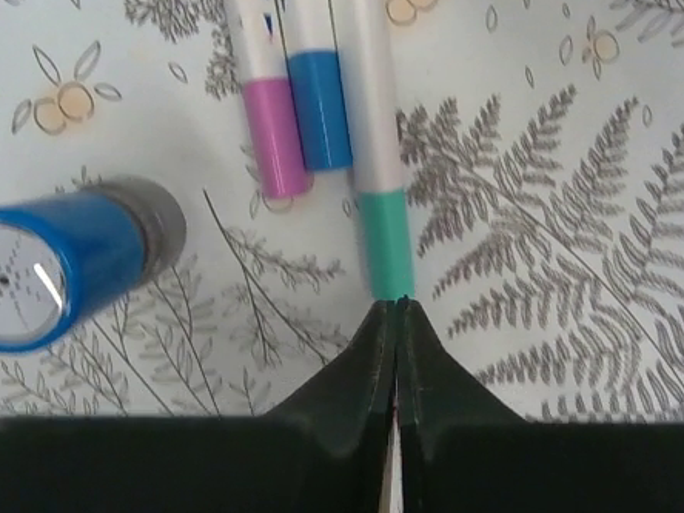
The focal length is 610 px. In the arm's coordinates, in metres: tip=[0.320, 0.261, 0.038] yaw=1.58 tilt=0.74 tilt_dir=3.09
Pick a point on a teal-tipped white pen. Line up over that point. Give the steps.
Teal-tipped white pen: at (365, 67)
Going straight down, the gripper lands at: (393, 292)
Offset right in the image ≈ -0.007 m
Offset up in the image ≈ 0.061 m
Image right, in the arm's axes = (cos(yaw), sin(yaw)) = (cos(1.58), sin(1.58)) = (-0.009, 1.000)
Image up, in the arm's axes = (-sin(yaw), cos(yaw)) = (-1.000, -0.009)
Move = offset right * image right + offset up * image up = -0.007 * (-0.009, 1.000) + 0.061 * (-1.000, -0.009) = (-0.061, -0.008) m
Goal = tip + move = (0.320, 0.261) + (-0.061, -0.008) = (0.259, 0.253) m
Length of the move = sqrt((-0.061)^2 + (-0.008)^2) = 0.062 m
Lined up before moving (within 0.02 m)? 0.062 >= 0.02, so no
